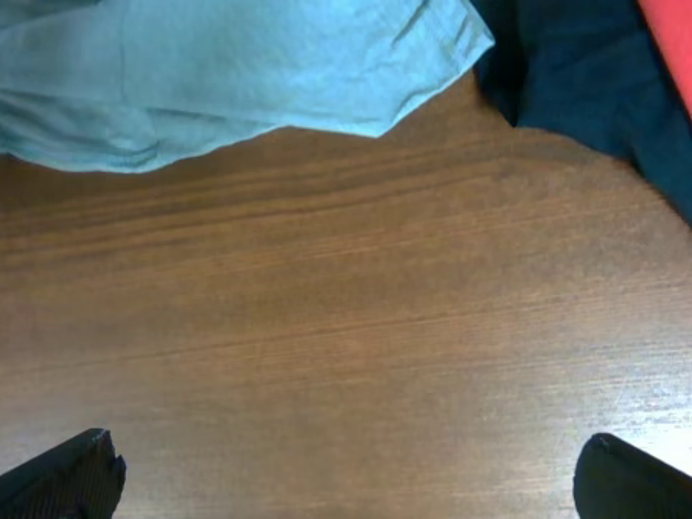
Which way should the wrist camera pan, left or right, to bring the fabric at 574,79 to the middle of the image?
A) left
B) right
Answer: B
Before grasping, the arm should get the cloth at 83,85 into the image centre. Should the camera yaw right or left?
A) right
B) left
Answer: B
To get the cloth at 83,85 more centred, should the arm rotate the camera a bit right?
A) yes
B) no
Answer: B
